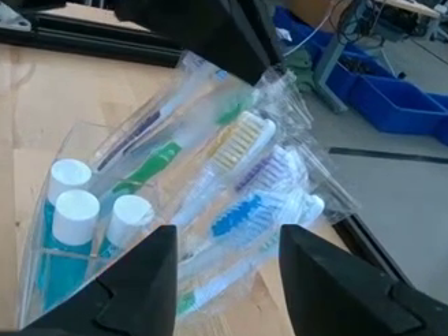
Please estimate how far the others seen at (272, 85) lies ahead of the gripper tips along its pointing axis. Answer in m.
~0.106 meters.
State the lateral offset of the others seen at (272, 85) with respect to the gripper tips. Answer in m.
Right: 0.029 meters.
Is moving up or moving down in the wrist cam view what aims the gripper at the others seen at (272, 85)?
Up.
